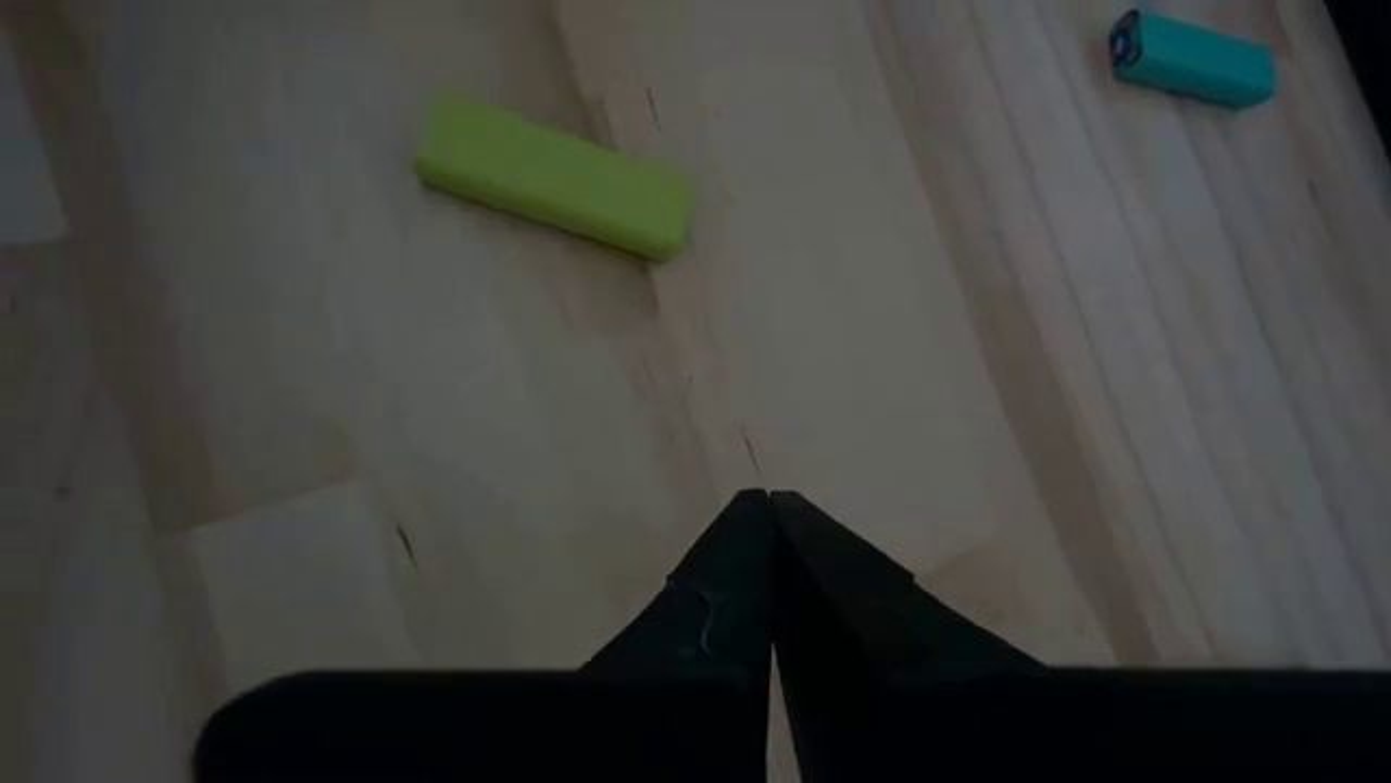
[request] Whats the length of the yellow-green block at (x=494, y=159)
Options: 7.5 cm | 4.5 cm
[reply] 7.5 cm
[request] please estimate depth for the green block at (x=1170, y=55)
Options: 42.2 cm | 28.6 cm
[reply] 28.6 cm
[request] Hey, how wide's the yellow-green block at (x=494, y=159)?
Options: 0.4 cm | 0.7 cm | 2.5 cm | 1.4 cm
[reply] 2.5 cm
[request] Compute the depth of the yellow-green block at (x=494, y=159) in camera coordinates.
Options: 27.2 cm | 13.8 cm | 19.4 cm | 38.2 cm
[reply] 19.4 cm
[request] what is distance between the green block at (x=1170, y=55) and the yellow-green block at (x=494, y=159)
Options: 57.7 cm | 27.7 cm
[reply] 27.7 cm
